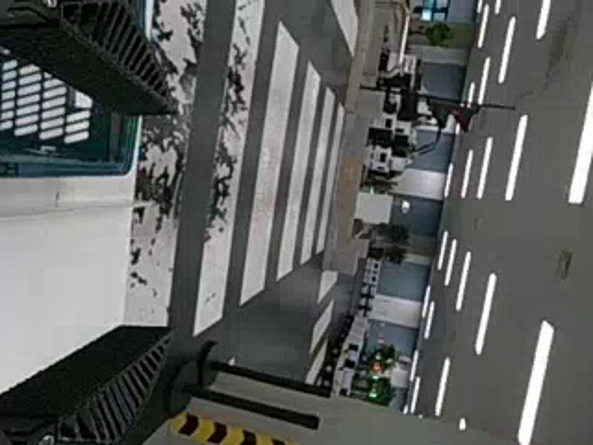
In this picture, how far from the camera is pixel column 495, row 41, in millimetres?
9110 mm.

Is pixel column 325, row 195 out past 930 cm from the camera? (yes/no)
No.

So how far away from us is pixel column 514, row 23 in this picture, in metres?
7.619 m.

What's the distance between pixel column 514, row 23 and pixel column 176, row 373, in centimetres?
868.1 cm.

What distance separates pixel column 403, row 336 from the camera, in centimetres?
1509.9 cm.

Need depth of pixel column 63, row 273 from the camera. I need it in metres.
0.523 m.

